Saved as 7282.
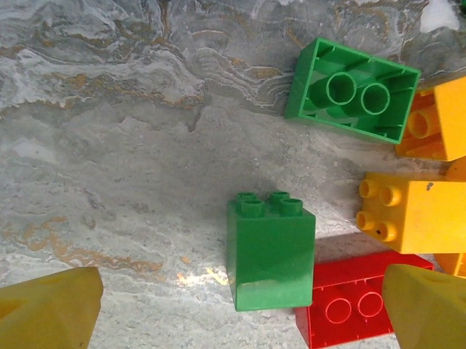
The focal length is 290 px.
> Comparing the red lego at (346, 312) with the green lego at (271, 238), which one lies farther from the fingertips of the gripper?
the red lego
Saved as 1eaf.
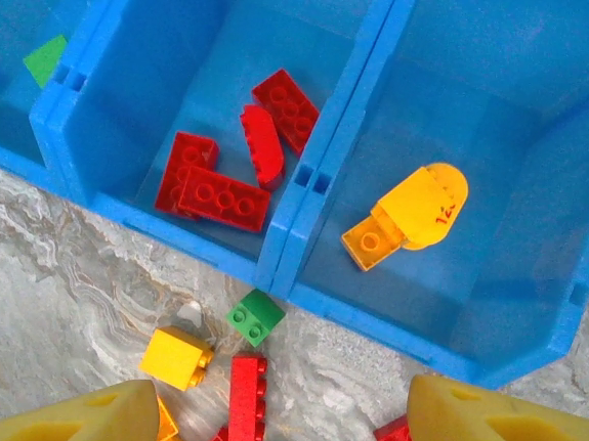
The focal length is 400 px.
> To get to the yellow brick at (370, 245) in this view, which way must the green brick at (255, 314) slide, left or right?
right
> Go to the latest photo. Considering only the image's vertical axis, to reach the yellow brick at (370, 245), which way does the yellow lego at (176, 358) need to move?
up
